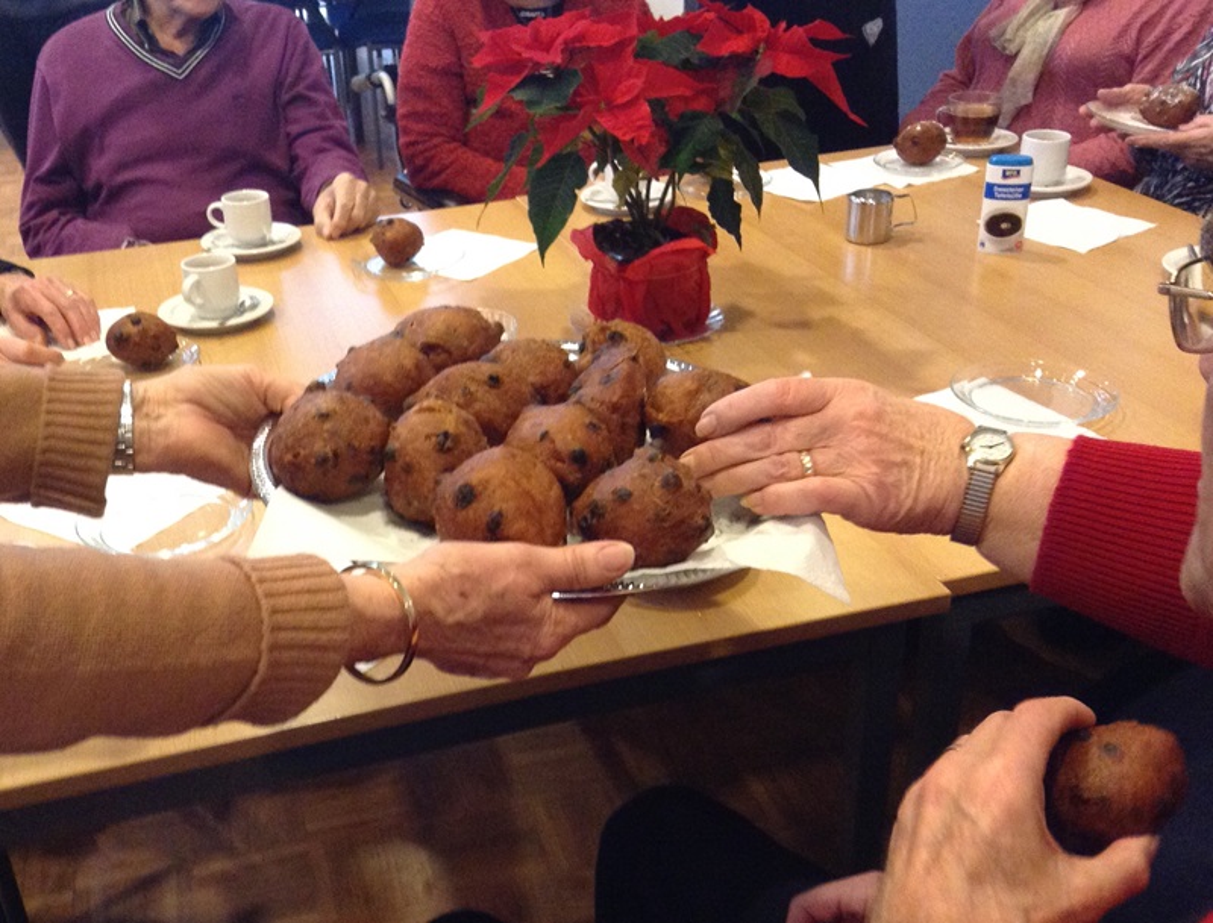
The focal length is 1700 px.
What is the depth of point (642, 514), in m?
0.946
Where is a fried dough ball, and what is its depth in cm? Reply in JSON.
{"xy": [648, 508], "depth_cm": 94.4}
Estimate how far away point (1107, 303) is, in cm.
149.0
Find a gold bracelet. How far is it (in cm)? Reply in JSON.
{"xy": [410, 620], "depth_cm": 93.0}
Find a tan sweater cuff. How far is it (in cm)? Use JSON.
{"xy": [294, 637], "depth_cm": 89.6}
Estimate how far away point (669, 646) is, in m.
1.021
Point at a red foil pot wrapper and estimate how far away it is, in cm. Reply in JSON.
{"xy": [651, 285], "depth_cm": 139.7}
